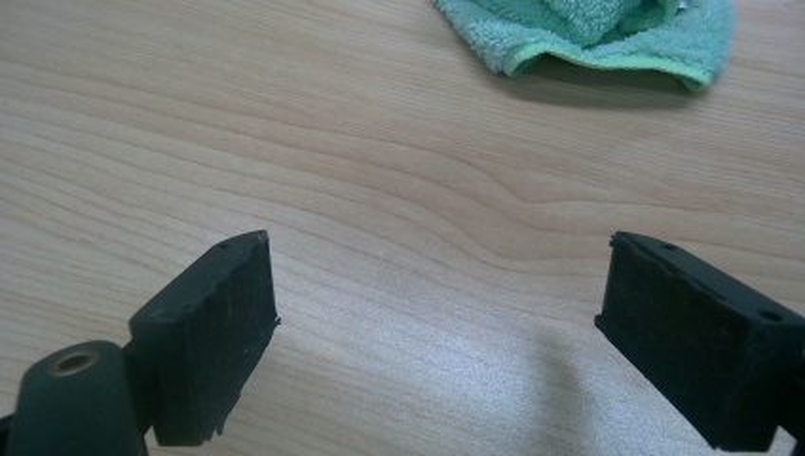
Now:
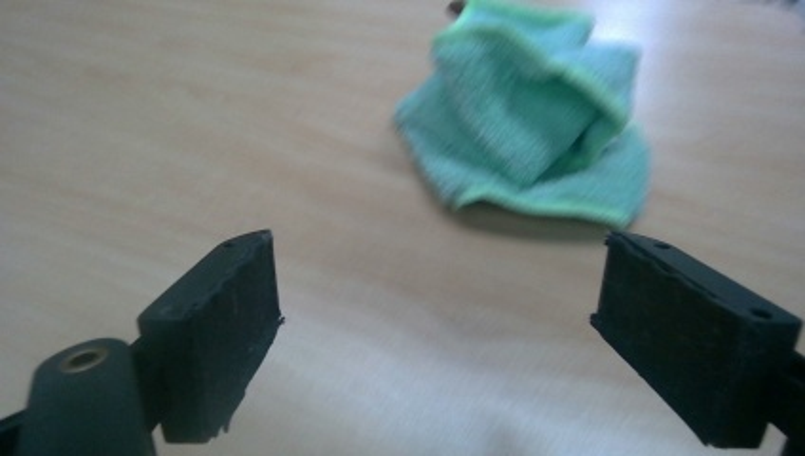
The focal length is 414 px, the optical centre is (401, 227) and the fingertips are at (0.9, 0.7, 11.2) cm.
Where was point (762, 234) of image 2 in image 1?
out of view
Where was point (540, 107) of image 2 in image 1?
out of view
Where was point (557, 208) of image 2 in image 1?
[628, 64]
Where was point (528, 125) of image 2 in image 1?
out of view
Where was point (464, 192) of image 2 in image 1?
[520, 49]
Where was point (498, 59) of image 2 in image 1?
out of view
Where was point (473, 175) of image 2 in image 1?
[529, 34]
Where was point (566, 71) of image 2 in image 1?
out of view
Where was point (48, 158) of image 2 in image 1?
[52, 41]
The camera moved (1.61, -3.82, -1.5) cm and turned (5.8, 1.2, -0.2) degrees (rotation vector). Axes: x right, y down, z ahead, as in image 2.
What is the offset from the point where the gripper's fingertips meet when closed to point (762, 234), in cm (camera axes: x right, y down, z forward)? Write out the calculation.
Match in image 1: out of view, so can't triangulate
Estimated depth ≈ 19.1 cm
Right of the camera = (x - centre x) × depth / focal length = (762 - 401) × 19.1 / 414 = 16.7 cm
Down from the camera = (y - centre y) × depth / focal length = (234 - 227) × 19.1 / 414 = 0.3 cm
From the fingertips = (right, down, depth) - fingertips = (16.7, 0.3, 19.1) - (0.9, 0.7, 11.2) = (15.8, -0.4, 7.9) cm
Between the fingers? no
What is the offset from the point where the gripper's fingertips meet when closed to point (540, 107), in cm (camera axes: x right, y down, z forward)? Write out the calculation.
Match in image 1: out of view, so can't triangulate
Estimated depth ≈ 18.9 cm
Right of the camera = (x - centre x) × depth / focal length = (540 - 401) × 18.9 / 414 = 6.3 cm
Down from the camera = (y - centre y) × depth / focal length = (107 - 227) × 18.9 / 414 = -5.5 cm
From the fingertips = (right, down, depth) - fingertips = (6.3, -5.5, 18.9) - (0.9, 0.7, 11.2) = (5.4, -6.2, 7.7) cm
Between the fingers? no
